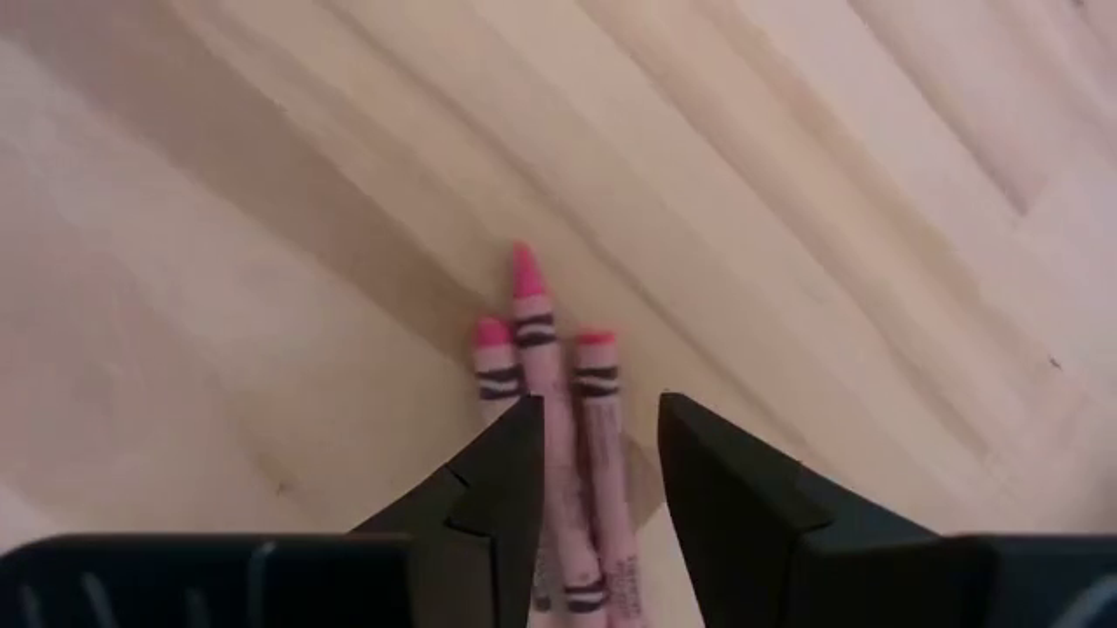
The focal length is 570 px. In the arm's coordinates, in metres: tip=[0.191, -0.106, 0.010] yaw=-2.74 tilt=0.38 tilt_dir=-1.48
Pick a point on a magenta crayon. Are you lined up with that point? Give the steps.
Magenta crayon: pixel (536, 341)
Where the gripper would land: (594, 401)
Offset right in the image ≈ -0.013 m
Offset up in the image ≈ 0.014 m
Image right, in the arm's axes = (cos(yaw), sin(yaw)) = (cos(-2.74), sin(-2.74)) = (-0.920, -0.391)
Image up, in the arm's axes = (-sin(yaw), cos(yaw)) = (0.391, -0.920)
Move = offset right × image right + offset up × image up = -0.013 × (-0.920, -0.391) + 0.014 × (0.391, -0.920) = (0.017, -0.008) m
Target = tip + move = (0.191, -0.106) + (0.017, -0.008) = (0.208, -0.114) m
Distance to move = √(0.017² + (-0.008)²) = 0.019 m
Lined up (within 0.02 m)? 0.019 < 0.02, so yes
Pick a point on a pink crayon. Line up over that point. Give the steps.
Pink crayon: pixel (501, 389)
Where the gripper would land: (594, 401)
Offset right in the image ≈ -0.020 m
Offset up in the image ≈ 0.003 m
Image right, in the arm's axes = (cos(yaw), sin(yaw)) = (cos(-2.74), sin(-2.74)) = (-0.920, -0.391)
Image up, in the arm's axes = (-sin(yaw), cos(yaw)) = (0.391, -0.920)
Move = offset right × image right + offset up × image up = -0.020 × (-0.920, -0.391) + 0.003 × (0.391, -0.920) = (0.020, 0.005) m
Target = tip + move = (0.191, -0.106) + (0.020, 0.005) = (0.211, -0.101) m
Distance to move = √(0.020² + 0.005²) = 0.021 m
Lined up before the move (within 0.02 m)? 0.021 ≥ 0.02, so no
